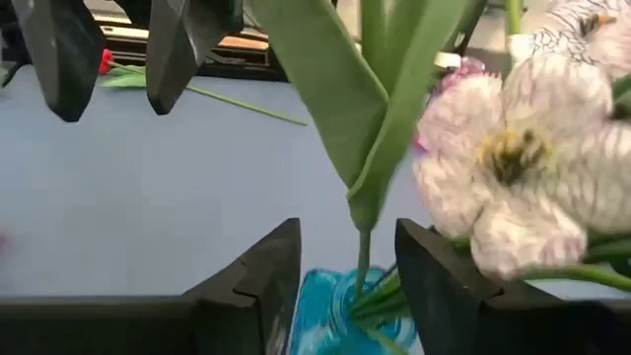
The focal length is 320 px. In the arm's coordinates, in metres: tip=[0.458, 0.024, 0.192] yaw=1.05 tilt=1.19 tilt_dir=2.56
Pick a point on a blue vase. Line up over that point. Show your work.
Blue vase: at (325, 334)
Spot straight below the gripper: (317, 334)
Offset right in the image: about 0.005 m
Offset up in the image: about -0.001 m
Image right, in the arm's axes = (cos(yaw), sin(yaw)) = (cos(1.05), sin(1.05)) = (0.498, 0.867)
Image up, in the arm's axes = (-sin(yaw), cos(yaw)) = (-0.867, 0.498)
Move = offset right * image right + offset up * image up = 0.005 * (0.498, 0.867) + (-0.001) * (-0.867, 0.498) = (0.003, 0.004) m
Target = tip + move = (0.458, 0.024) + (0.003, 0.004) = (0.461, 0.028) m
Length of the move = sqrt(0.003^2 + 0.004^2) = 0.005 m
Lined up to begin with (within 0.02 m)? 0.005 < 0.02, so yes
